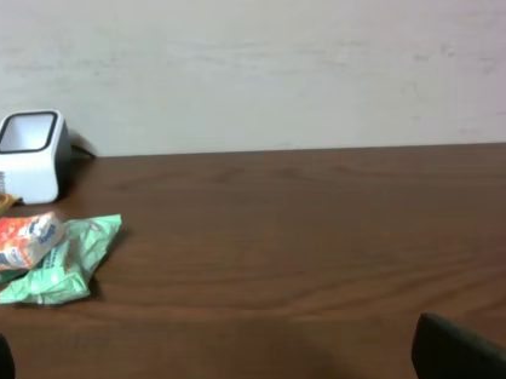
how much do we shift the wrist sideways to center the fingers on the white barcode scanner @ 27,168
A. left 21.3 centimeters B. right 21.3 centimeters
A.
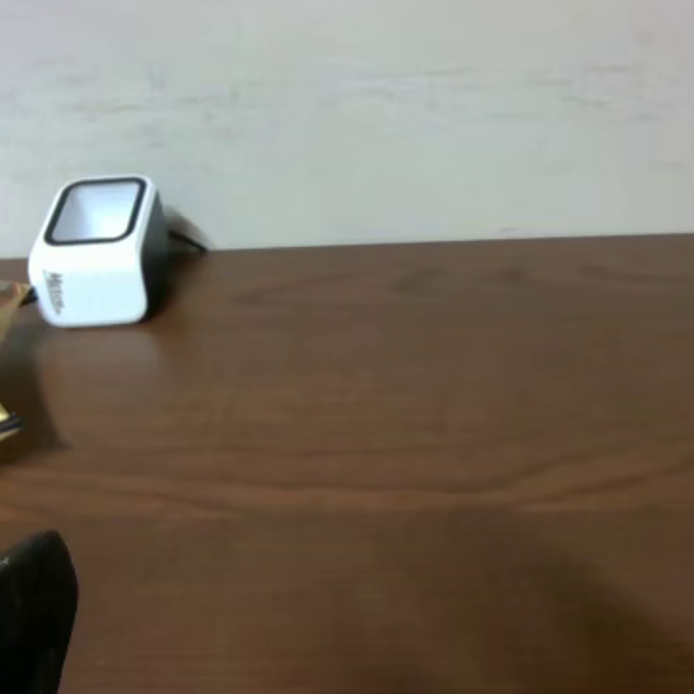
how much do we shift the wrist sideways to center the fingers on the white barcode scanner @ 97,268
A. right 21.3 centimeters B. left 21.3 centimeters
B.
